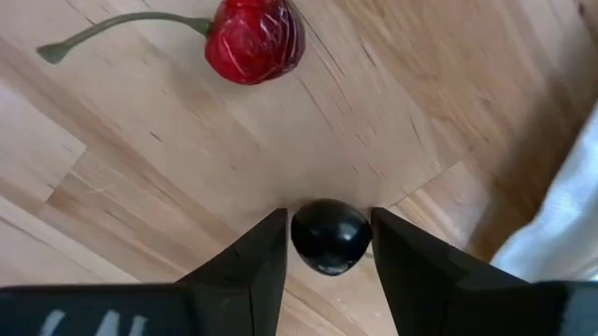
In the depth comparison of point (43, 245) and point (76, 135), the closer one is point (76, 135).
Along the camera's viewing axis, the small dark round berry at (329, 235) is 9 cm out.
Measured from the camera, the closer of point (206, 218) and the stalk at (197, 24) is the stalk at (197, 24).
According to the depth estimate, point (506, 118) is 9 cm from the camera.
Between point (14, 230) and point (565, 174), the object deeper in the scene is point (14, 230).
